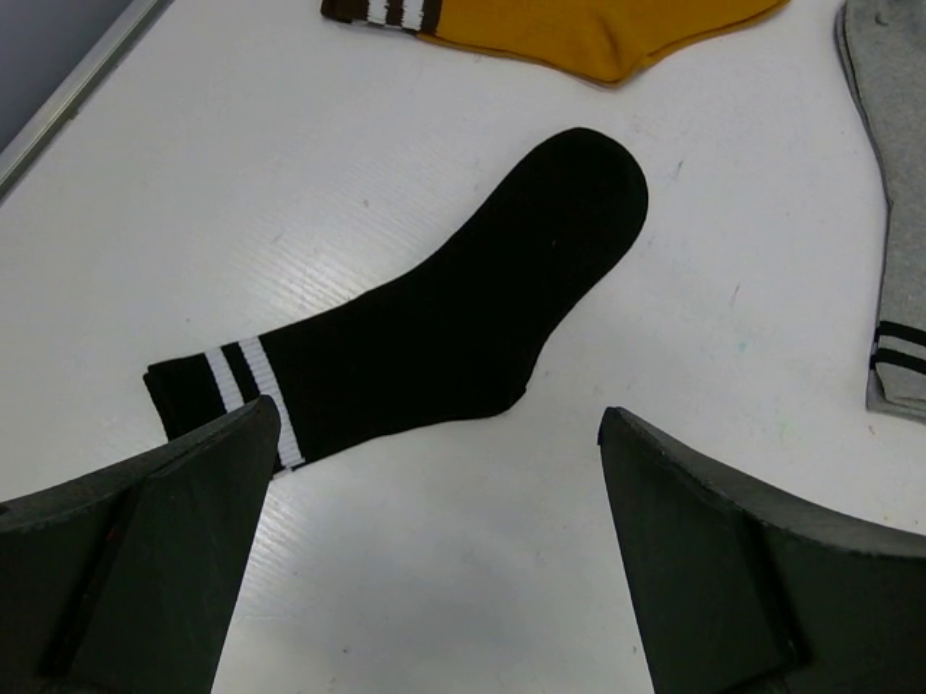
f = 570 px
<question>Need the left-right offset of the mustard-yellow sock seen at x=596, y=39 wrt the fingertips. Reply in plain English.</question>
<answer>Around 8.6 centimetres to the right.</answer>
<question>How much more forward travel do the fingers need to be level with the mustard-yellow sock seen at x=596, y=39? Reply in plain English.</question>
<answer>The mustard-yellow sock seen at x=596, y=39: 28.8 centimetres.</answer>
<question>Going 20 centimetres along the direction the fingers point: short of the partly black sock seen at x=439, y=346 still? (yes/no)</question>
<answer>No</answer>
